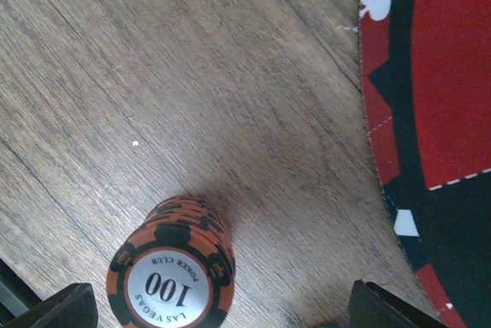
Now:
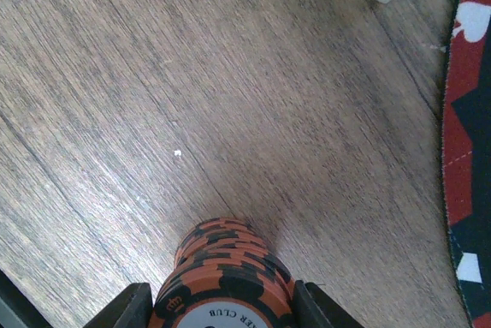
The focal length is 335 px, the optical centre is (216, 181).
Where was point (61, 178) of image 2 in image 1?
[41, 174]
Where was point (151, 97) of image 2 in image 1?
[109, 98]
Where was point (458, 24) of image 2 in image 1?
[364, 6]
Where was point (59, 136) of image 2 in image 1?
[36, 139]
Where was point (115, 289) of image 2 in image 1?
[94, 267]
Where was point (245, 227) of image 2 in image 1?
[197, 201]
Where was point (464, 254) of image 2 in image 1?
[399, 211]
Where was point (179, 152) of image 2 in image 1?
[136, 143]
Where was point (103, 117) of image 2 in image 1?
[71, 119]
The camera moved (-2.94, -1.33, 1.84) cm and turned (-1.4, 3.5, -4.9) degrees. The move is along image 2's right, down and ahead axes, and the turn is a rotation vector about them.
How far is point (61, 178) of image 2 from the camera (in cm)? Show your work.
Match in image 1: (41, 174)
Lens distortion: small
Without the rotation = (41, 174) rotated by (1.4, -3.5, 4.9) degrees = (15, 149)
Parallax in x = 15 - 61 = -46 px
Pixels from centre = 15 - 216 = -201 px
Depth = (focal length × move right - pixels from centre × move ahead) / parallax = (335 × (-2.94) - (-201) × 1.84) / (-46) = (-984.9 - (-369.84)) / (-46) = -615.06 / (-46) = 13.4 cm
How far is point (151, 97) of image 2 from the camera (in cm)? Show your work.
Match in image 1: (109, 98)
Lens distortion: small
Without the rotation = (109, 98) rotated by (1.4, -3.5, 4.9) degrees = (93, 77)
Parallax in x = 93 - 151 = -58 px
Pixels from centre = 93 - 216 = -123 px
Depth = (focal length × move right - pixels from centre × move ahead) / parallax = (335 × (-2.94) - (-123) × 1.84) / (-58) = (-984.9 - (-226.32)) / (-58) = -758.58 / (-58) = 13.1 cm
